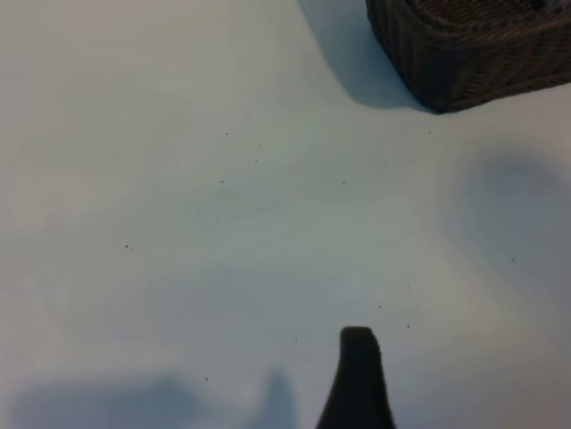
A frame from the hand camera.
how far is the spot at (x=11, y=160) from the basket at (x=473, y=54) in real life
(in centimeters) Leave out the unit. 37.8
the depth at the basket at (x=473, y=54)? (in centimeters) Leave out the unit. 34.1
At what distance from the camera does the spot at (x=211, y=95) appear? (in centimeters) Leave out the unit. 42.4
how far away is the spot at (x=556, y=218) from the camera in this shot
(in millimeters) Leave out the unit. 360
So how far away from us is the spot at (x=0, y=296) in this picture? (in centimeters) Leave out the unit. 33.0
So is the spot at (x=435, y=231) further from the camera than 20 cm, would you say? yes
